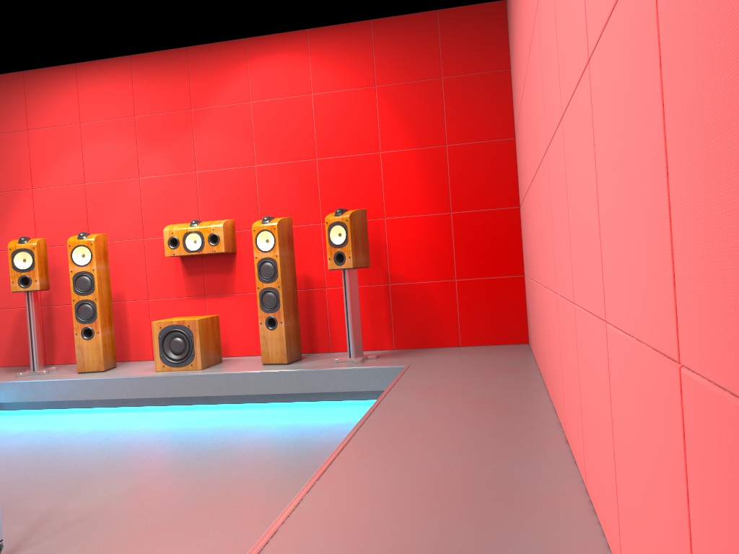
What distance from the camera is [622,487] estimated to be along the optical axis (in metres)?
1.16

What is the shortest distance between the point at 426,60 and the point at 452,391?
2689 millimetres

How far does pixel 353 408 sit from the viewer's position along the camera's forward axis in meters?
4.07

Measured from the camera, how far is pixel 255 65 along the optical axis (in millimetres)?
5006

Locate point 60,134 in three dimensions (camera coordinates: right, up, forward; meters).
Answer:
(-2.59, 1.19, 5.35)

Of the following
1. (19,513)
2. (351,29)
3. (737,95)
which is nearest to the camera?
(737,95)

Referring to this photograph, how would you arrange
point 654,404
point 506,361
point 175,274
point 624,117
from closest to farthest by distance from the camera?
point 654,404
point 624,117
point 506,361
point 175,274

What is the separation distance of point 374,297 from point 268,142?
1468mm

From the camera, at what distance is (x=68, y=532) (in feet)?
7.65

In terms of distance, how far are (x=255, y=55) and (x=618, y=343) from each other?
451 cm

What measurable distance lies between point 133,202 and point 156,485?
305 cm

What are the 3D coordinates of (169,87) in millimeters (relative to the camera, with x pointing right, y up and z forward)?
(-1606, 1524, 5149)

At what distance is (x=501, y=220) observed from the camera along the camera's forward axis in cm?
467

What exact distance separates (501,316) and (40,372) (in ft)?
11.5

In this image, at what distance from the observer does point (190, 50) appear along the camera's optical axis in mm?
5106

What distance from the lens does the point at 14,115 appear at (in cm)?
543

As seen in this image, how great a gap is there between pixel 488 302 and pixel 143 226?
9.30 feet

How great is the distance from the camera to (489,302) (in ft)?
15.4

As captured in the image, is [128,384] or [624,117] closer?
[624,117]

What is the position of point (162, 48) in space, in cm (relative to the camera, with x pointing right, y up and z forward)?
(-167, 184, 516)

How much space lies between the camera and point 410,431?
8.06 feet

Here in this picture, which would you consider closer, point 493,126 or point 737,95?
point 737,95

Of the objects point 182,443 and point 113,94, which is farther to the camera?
point 113,94
